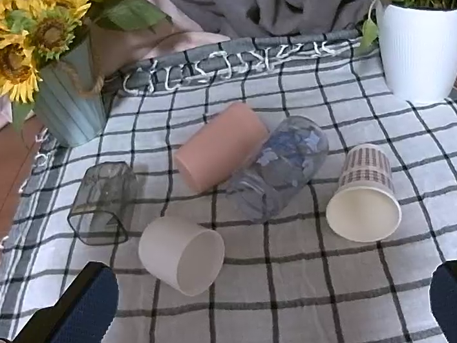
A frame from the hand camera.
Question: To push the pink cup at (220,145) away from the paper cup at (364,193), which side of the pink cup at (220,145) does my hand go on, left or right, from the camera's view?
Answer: Right

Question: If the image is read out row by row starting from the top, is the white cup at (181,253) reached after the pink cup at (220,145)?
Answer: Yes

